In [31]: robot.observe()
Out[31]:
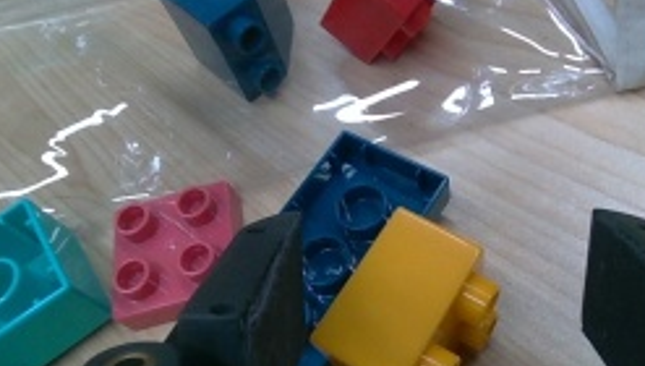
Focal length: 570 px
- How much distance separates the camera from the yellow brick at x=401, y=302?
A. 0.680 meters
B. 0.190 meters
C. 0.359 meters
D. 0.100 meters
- D
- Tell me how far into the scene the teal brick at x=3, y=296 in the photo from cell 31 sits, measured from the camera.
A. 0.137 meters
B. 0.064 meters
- A
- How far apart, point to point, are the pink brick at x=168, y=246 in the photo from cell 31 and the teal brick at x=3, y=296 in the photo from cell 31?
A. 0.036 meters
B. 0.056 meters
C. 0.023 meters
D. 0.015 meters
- A
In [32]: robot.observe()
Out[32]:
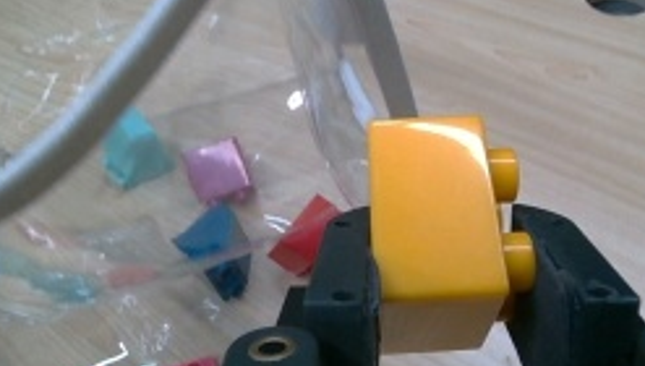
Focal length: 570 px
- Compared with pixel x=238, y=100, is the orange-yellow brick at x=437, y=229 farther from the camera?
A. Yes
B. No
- B
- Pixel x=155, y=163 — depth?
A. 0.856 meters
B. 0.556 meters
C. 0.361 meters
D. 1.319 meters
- C
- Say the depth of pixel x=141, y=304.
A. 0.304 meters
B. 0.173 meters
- A
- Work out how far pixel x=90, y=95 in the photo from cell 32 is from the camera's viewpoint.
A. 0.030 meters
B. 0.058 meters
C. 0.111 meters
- C
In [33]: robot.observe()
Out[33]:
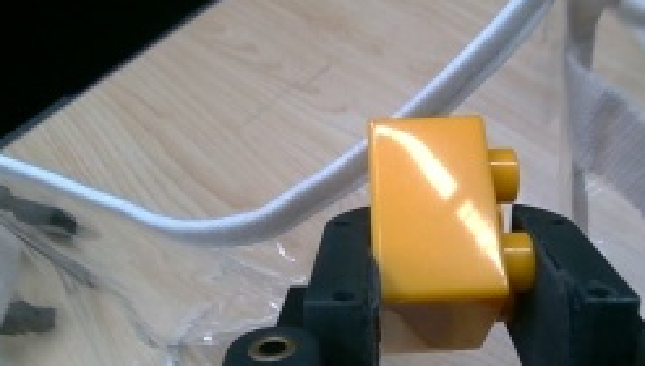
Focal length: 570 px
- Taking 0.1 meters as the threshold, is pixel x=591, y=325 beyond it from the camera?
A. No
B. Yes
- A
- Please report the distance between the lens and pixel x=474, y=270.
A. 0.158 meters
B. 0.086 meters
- B
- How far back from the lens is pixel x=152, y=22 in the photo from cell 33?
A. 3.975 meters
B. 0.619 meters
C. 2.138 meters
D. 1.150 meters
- D
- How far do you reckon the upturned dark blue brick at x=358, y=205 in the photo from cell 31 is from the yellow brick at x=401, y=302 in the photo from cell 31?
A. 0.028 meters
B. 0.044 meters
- B
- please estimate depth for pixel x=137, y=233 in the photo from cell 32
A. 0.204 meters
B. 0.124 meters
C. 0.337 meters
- C
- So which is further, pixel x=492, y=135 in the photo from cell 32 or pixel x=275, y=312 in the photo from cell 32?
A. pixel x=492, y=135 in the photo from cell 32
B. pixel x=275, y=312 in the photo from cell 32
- A
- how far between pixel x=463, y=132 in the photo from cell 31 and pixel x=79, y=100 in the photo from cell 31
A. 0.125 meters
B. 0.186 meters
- A
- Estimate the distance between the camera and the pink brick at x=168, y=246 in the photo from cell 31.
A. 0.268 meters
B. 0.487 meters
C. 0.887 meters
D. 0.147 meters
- D
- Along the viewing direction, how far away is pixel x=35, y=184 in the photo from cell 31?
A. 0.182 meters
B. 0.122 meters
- A
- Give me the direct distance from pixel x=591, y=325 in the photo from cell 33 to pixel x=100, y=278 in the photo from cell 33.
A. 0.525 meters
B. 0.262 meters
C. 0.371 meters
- C
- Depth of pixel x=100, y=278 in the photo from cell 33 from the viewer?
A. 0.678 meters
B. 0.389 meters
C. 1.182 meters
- B
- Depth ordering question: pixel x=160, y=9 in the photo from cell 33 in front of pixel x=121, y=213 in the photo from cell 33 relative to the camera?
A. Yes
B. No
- B
